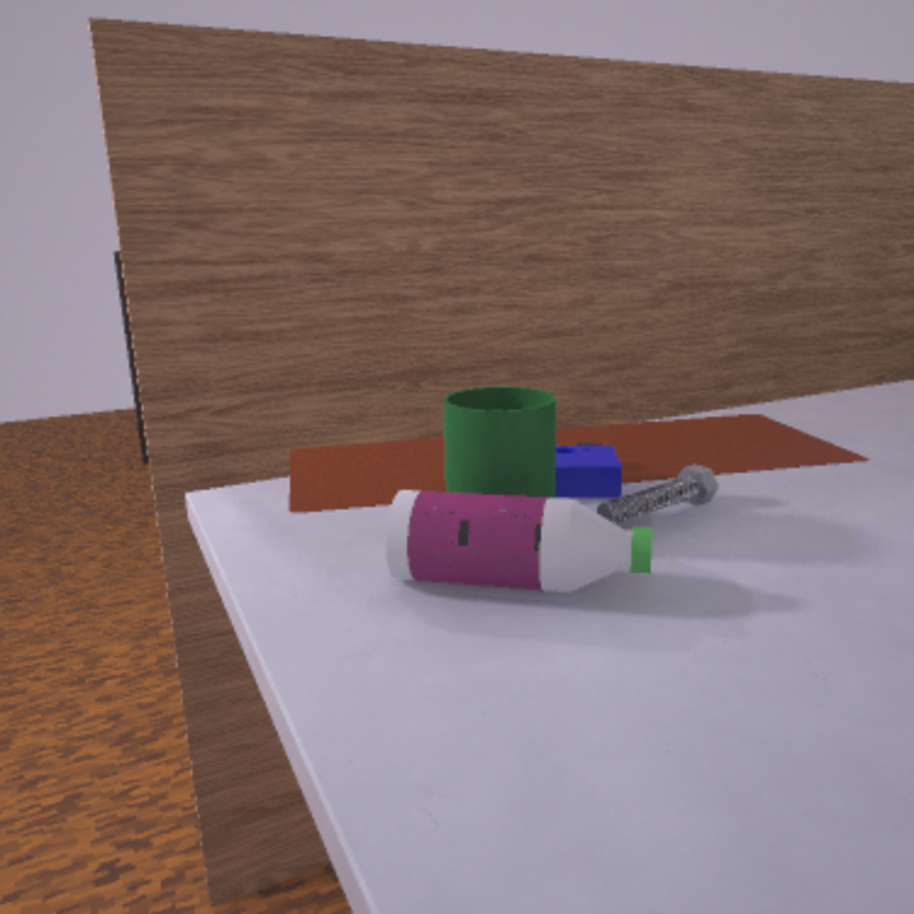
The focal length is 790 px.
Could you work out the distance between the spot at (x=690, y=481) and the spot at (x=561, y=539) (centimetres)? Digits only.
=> 23
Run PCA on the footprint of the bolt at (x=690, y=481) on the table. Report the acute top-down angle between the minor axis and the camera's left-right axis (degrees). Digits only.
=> 55
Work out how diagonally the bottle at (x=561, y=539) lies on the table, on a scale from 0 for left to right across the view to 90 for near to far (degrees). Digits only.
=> 13
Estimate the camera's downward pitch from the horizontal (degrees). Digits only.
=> 17
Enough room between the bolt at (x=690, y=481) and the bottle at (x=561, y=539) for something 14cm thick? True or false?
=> False.
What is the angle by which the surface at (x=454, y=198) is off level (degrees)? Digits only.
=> 90
